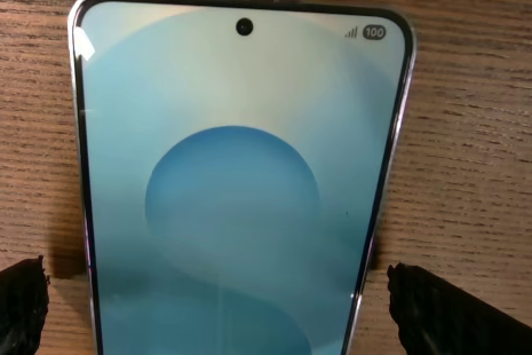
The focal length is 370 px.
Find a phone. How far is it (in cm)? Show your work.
Location: (239, 92)
Opposite edges: (81, 172), (387, 172)
Size in pixels = 387 - 81 = 306 px
True size ≈ 7.6 cm
Distance from the camera = focal length * true size / size in pixels = 370 * 7.6 / 306 = 9.2 cm
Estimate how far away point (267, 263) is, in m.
0.10
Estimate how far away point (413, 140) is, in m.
0.09
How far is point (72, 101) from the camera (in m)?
0.09
